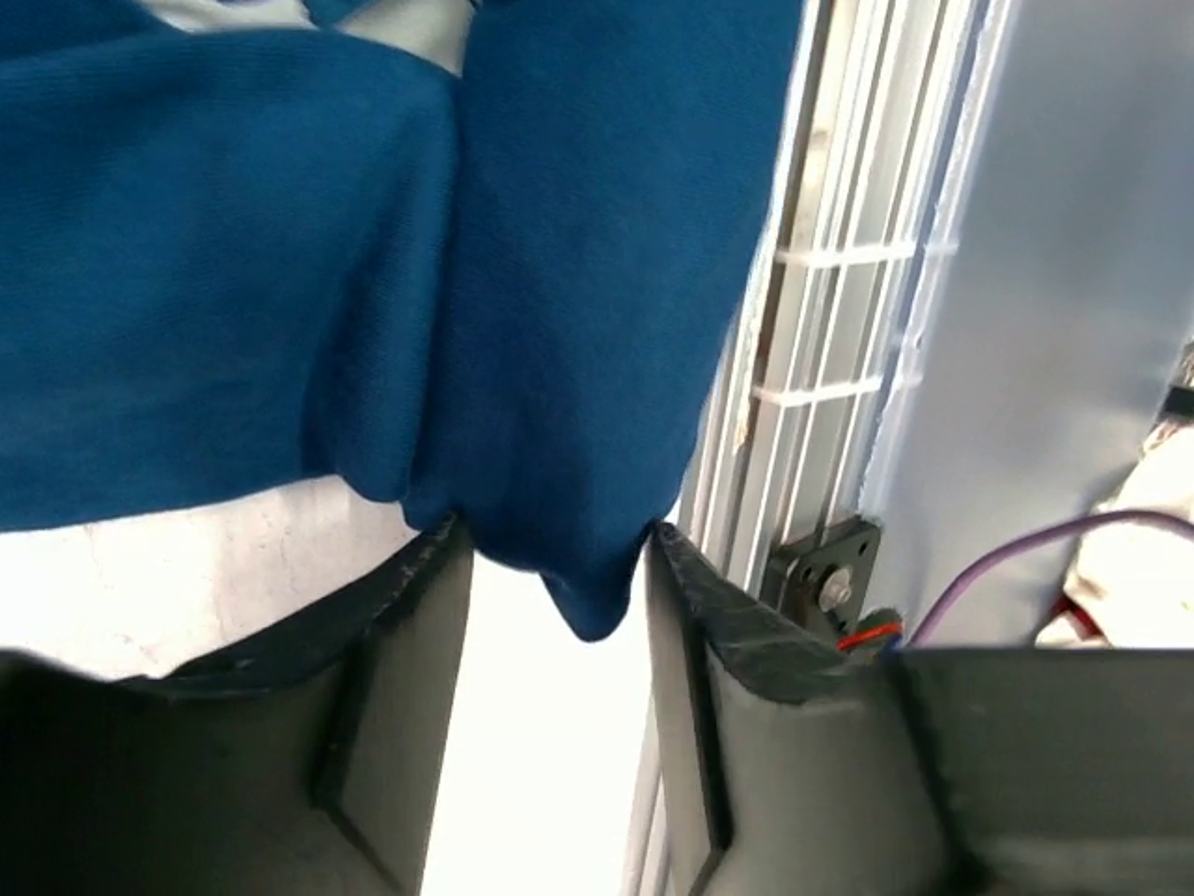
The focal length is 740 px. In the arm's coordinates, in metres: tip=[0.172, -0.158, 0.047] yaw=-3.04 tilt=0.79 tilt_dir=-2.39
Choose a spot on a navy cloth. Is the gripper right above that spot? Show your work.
Navy cloth: at (263, 290)
Where the gripper would land: (556, 537)
Offset right in the image ≈ -0.045 m
Offset up in the image ≈ 0.054 m
Image right, in the arm's axes = (cos(yaw), sin(yaw)) = (cos(-3.04), sin(-3.04)) = (-0.995, -0.101)
Image up, in the arm's axes = (-sin(yaw), cos(yaw)) = (0.101, -0.995)
Move = offset right × image right + offset up × image up = -0.045 × (-0.995, -0.101) + 0.054 × (0.101, -0.995) = (0.050, -0.049) m
New position = tip + move = (0.172, -0.158) + (0.050, -0.049) = (0.222, -0.207) m
Length of the move = √(0.050² + (-0.049)²) = 0.070 m
Lined up (within 0.02 m)? 0.070 ≥ 0.02, so no
